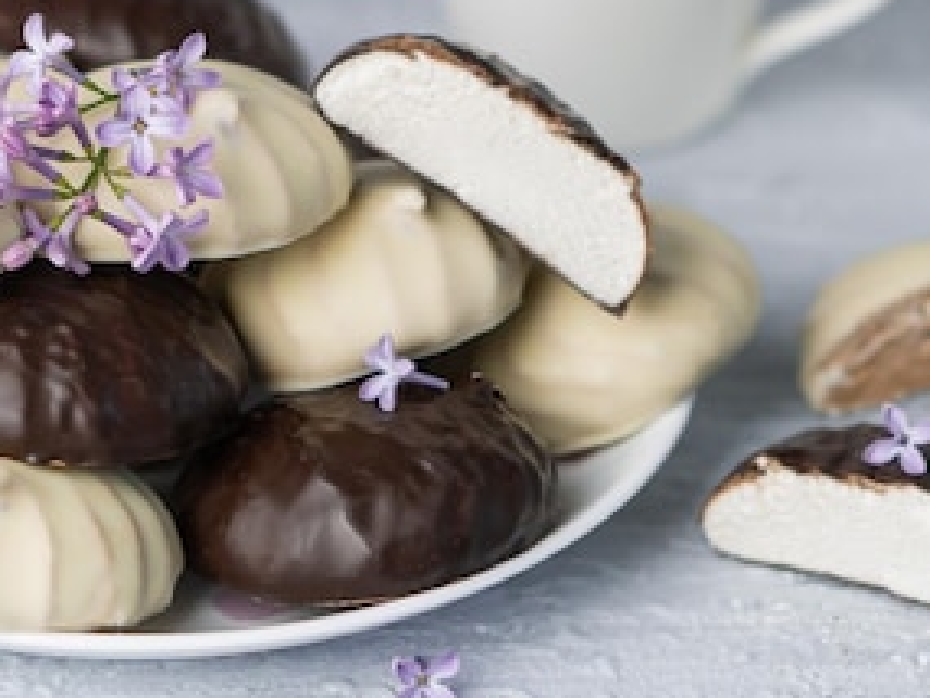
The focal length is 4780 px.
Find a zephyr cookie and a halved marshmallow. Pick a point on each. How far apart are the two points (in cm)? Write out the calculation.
Zephyr cookie: at (60, 366), depth: about 72.5 cm
Halved marshmallow: at (497, 154), depth: about 76.2 cm
Gap across the image: about 7.5 cm
Depth gap = 76.2 - 72.5 = 3.7 cm
Total distance = sqrt(gap across the image^2 + depth gap^2) = sqrt(7.5^2 + 3.7^2) = 8.4 cm
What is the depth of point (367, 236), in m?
0.760
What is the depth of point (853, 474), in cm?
75.6
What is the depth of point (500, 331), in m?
0.787
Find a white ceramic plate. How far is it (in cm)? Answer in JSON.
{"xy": [194, 608], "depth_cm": 74.8}
